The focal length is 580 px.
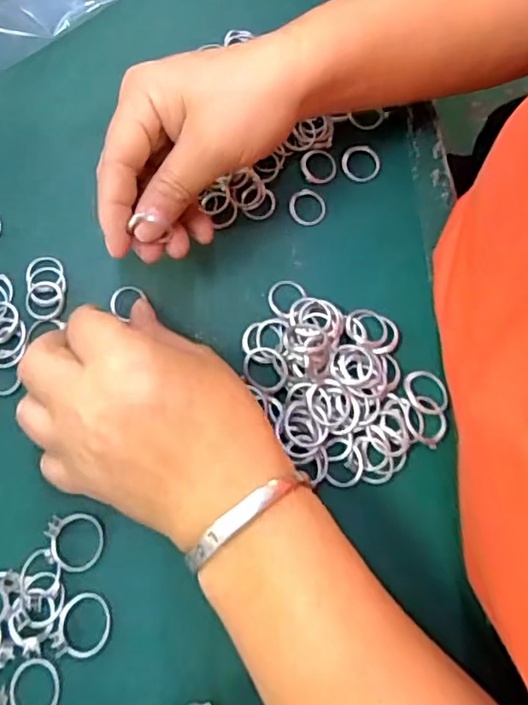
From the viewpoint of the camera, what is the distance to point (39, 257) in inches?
12.52

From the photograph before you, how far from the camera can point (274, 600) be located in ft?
0.785

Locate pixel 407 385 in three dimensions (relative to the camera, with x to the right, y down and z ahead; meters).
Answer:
(0.068, 0.008, 0.325)

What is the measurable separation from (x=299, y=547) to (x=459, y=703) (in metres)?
0.061

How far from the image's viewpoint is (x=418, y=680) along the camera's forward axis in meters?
0.240

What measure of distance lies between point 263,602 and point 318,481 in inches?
3.19

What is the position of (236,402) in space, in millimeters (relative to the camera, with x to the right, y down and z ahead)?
(-14, 15, 259)

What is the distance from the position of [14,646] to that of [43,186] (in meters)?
0.220

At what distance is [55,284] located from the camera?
31.4 cm

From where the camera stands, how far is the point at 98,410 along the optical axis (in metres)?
0.246

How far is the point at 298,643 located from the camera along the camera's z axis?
23.8cm

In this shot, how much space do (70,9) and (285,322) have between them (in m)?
0.246

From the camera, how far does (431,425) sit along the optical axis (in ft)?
1.067

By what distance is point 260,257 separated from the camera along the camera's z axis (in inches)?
13.04

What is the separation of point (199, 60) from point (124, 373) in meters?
0.138

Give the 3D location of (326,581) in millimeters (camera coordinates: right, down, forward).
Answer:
(18, 71, 245)

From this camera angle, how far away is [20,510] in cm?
30.5
